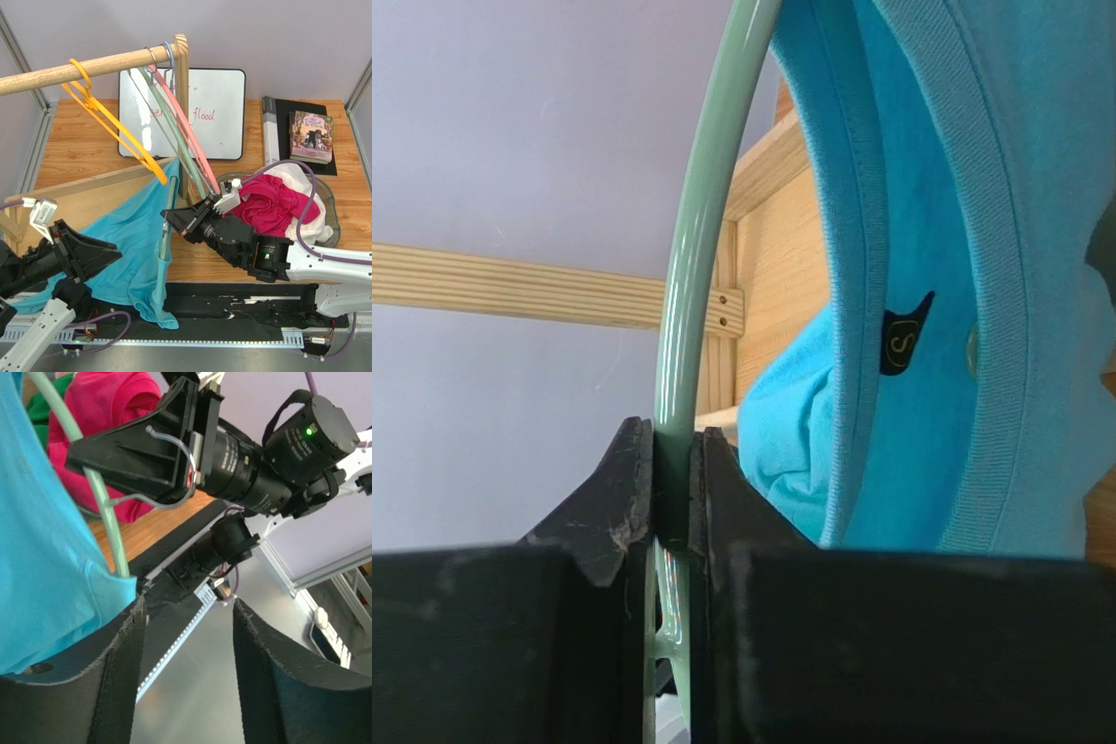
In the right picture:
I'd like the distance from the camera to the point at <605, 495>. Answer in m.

The distance between the lens and the point at <605, 495> is 0.100 m.

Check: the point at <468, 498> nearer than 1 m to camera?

Yep.

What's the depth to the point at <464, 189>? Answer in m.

In this image, the depth of the point at <464, 189> is roughly 0.600 m.

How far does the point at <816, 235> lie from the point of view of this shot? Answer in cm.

The depth of the point at <816, 235> is 55.9 cm.

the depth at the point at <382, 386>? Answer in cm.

Looking through the camera, the point at <382, 386> is about 58.6 cm away.

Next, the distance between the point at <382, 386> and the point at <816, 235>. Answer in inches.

The distance of the point at <382, 386> from the point at <816, 235> is about 16.3 in.

